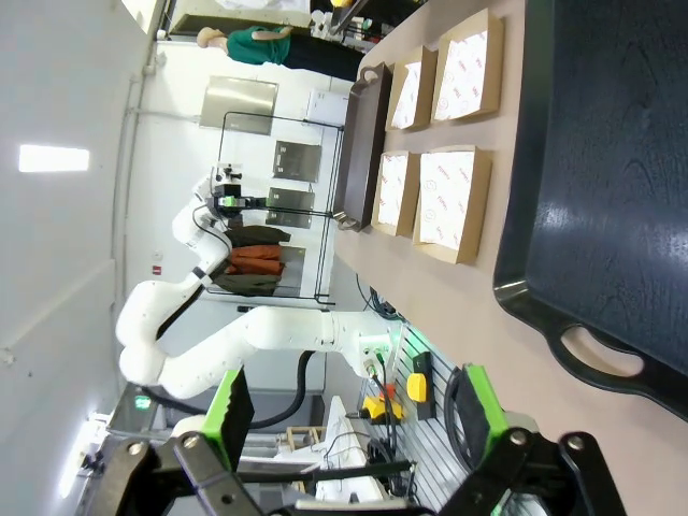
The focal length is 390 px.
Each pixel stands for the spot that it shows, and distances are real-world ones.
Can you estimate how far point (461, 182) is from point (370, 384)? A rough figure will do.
0.7 m
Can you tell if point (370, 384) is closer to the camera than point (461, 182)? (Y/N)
N
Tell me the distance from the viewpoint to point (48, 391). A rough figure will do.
2.3 m
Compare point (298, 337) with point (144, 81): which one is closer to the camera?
point (298, 337)
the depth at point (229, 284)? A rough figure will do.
4.3 m
